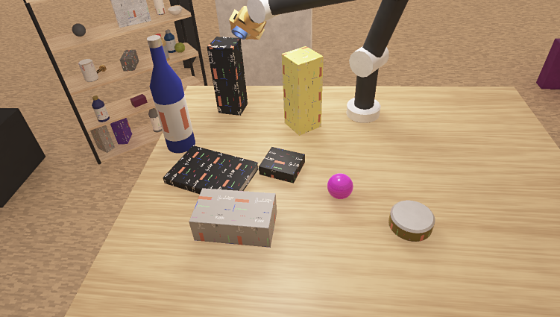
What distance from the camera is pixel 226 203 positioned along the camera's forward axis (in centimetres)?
78.4

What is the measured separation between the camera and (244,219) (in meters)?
0.750

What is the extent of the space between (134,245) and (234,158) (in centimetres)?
30.7

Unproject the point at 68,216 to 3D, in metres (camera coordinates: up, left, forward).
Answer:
(-0.313, 1.135, 2.048)

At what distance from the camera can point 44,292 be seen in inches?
67.19

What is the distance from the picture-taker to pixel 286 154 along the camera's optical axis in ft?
3.103

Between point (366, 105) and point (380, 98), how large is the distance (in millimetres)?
138

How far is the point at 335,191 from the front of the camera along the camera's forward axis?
0.829 m

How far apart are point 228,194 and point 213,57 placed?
16.39 inches

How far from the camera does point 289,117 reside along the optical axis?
1051 mm

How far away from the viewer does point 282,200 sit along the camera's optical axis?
0.867 metres

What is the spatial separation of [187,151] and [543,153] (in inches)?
34.49

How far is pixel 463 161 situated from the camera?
0.940 meters

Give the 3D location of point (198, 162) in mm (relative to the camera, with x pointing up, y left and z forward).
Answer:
(-11, 201, 946)

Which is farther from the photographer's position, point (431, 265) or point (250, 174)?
point (250, 174)

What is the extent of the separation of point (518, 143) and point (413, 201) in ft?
1.283

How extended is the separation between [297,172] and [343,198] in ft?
0.433

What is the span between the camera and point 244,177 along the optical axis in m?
0.901

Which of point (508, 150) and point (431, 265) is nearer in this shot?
point (431, 265)

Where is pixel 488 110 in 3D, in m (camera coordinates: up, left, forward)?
(0.134, -0.583, 1.095)
